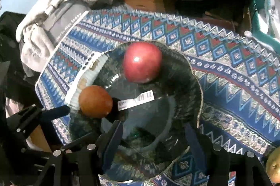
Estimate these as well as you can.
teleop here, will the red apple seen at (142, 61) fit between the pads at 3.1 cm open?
no
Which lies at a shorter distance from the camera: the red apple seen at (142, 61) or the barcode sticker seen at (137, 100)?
the red apple
